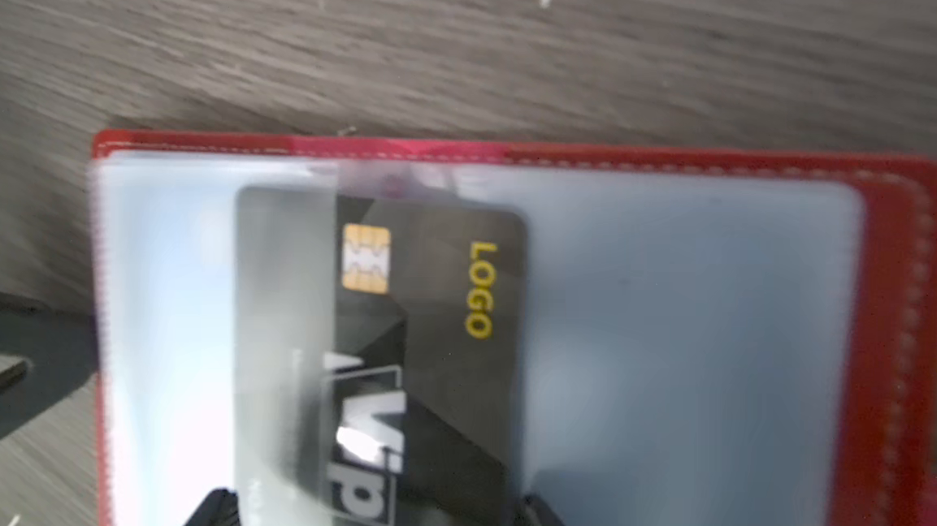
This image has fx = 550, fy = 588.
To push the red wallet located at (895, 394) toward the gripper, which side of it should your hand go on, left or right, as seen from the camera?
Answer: right
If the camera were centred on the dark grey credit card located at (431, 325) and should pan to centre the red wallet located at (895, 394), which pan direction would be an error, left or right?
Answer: left
